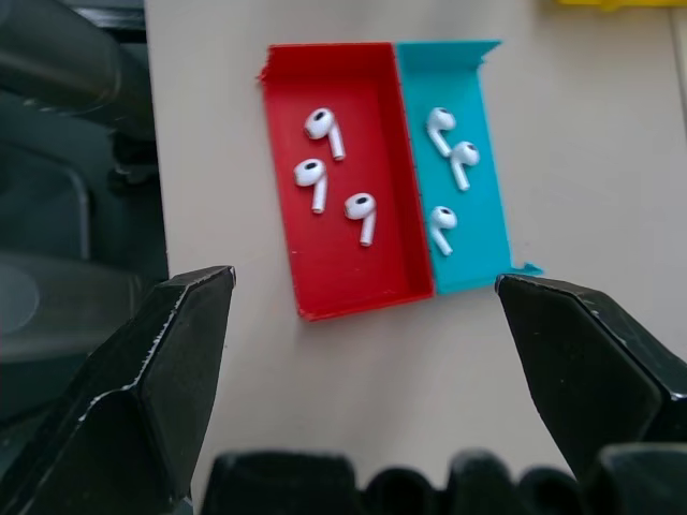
| camera-to-spot at pixel column 405, row 371 distance (inches) | 10.1 |
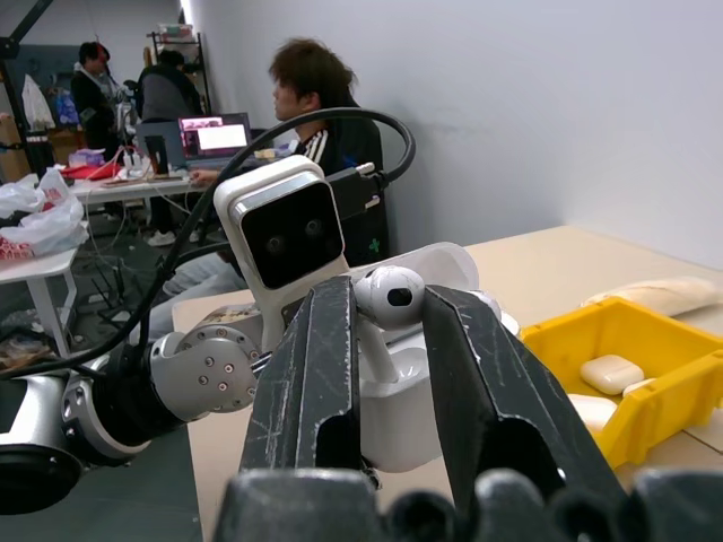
| camera-to-spot at pixel column 471, row 323 distance (inches) | 2.9 |
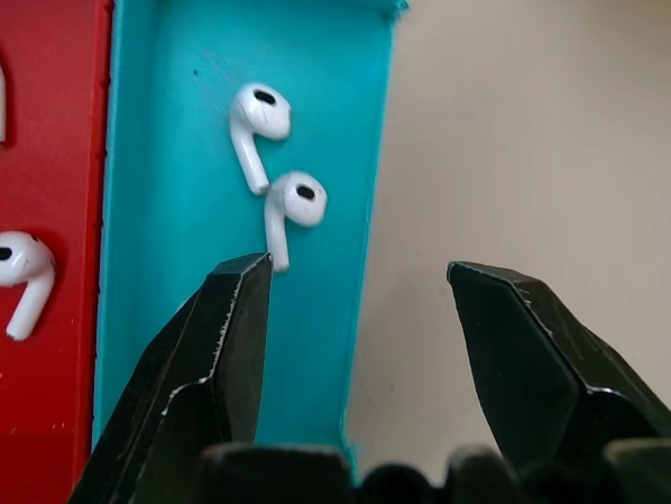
| camera-to-spot at pixel column 94, row 135 distance (inches) | 3.9 |
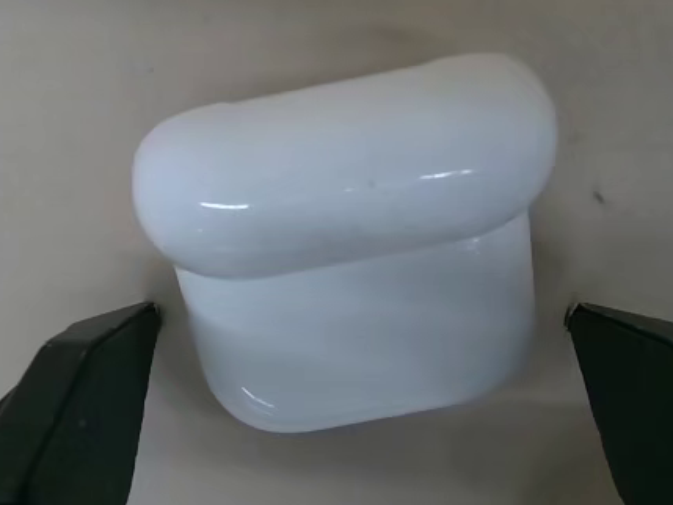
| camera-to-spot at pixel column 234, row 416 distance (inches) | 3.7 |
